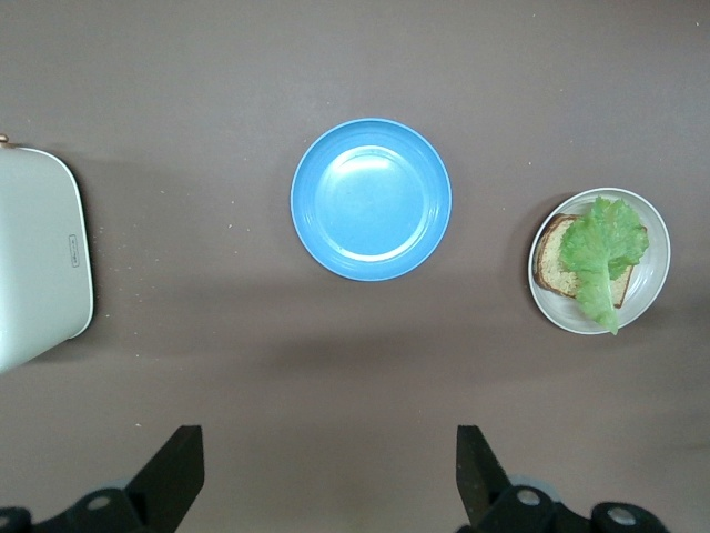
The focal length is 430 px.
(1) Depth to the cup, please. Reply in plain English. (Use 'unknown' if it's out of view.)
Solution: unknown
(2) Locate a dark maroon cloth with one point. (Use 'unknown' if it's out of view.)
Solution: unknown
